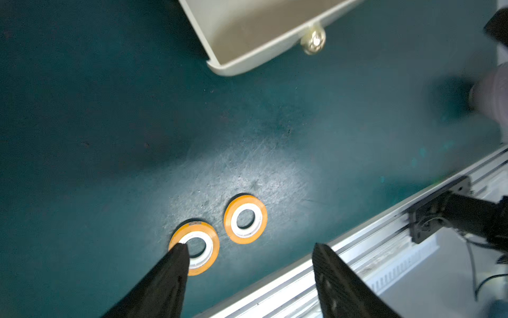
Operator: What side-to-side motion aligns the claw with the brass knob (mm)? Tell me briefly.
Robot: Best guess: 54 millimetres to the right.
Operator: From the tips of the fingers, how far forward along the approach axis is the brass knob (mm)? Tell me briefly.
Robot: 118 millimetres ahead.
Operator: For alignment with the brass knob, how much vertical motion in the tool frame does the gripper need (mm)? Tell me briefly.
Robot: About 101 millimetres up.
